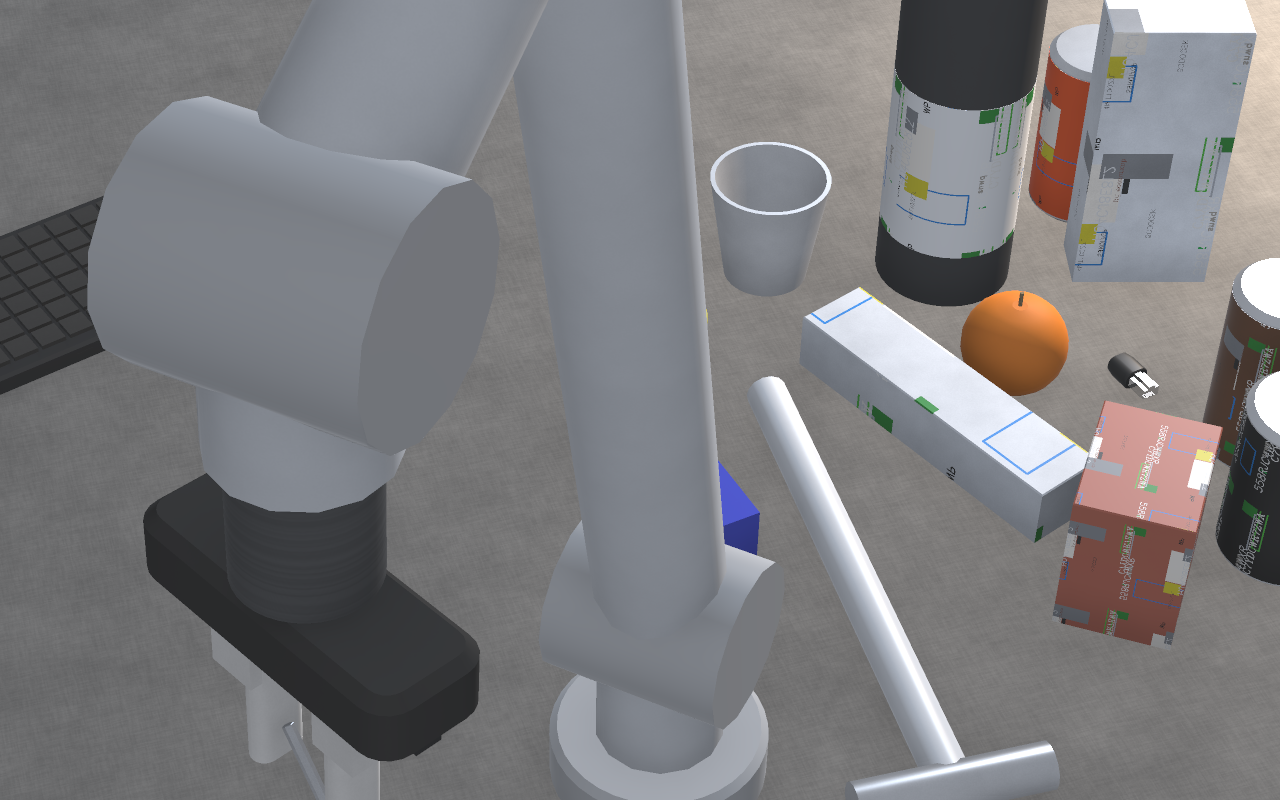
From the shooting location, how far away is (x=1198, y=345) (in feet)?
5.388

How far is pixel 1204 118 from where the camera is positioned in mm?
1601

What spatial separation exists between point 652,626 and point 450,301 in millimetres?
475

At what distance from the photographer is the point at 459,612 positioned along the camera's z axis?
145.7cm

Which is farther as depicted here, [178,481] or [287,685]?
[178,481]

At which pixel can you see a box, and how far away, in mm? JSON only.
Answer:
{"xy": [945, 412], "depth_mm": 1531}

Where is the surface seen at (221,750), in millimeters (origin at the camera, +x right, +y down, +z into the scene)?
(-224, 188, 1378)

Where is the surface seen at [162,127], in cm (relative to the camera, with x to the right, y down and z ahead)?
(-14.5, -8.3, 78.3)

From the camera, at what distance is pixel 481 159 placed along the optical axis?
1.775 meters

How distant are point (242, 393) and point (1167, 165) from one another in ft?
3.175

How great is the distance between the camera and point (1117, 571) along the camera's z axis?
1.419 m

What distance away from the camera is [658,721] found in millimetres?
1300

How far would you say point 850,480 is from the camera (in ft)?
5.063

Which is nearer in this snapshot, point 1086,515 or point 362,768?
point 362,768

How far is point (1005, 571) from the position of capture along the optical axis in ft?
4.885

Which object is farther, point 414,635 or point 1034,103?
point 1034,103

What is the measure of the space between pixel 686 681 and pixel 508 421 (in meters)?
0.363

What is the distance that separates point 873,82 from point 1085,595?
541 mm
